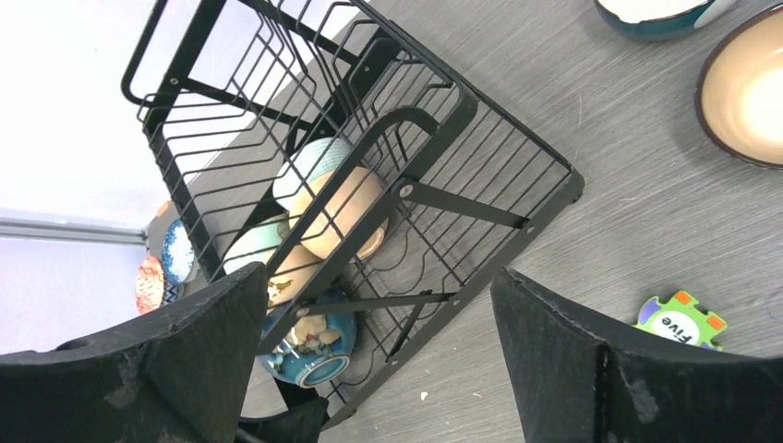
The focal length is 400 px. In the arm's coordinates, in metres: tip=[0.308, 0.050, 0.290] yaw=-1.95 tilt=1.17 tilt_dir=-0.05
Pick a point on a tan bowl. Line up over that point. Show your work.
Tan bowl: pixel (740, 80)
Spot straight below the gripper: (567, 289)
Gap right in the image ≈ 0.136 m
Gap up in the image ≈ 0.135 m
Image right, in the arm's axes = (cos(yaw), sin(yaw)) = (cos(-1.95), sin(-1.95)) = (-0.370, -0.929)
Image up, in the arm's axes = (-sin(yaw), cos(yaw)) = (0.929, -0.370)
Move = gap right × image right + gap up × image up = 0.136 × (-0.370, -0.929) + 0.135 × (0.929, -0.370) = (0.075, -0.176) m
Target = tip + move = (0.308, 0.050) + (0.075, -0.176) = (0.383, -0.126) m
Length of the move = √(0.075² + (-0.176)²) = 0.191 m
Lined up before moving (within 0.02 m)? 0.191 ≥ 0.02, so no
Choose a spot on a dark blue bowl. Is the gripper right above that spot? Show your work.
Dark blue bowl: pixel (672, 27)
Spot straight below the gripper: (567, 289)
Gap right in the image ≈ 0.104 m
Gap up in the image ≈ 0.194 m
Image right, in the arm's axes = (cos(yaw), sin(yaw)) = (cos(-1.95), sin(-1.95)) = (-0.370, -0.929)
Image up, in the arm's axes = (-sin(yaw), cos(yaw)) = (0.929, -0.370)
Move = gap right × image right + gap up × image up = 0.104 × (-0.370, -0.929) + 0.194 × (0.929, -0.370) = (0.142, -0.168) m
Target = tip + move = (0.308, 0.050) + (0.142, -0.168) = (0.450, -0.118) m
Length of the move = √(0.142² + (-0.168)²) = 0.220 m
Lined up (within 0.02 m)? 0.220 ≥ 0.02, so no
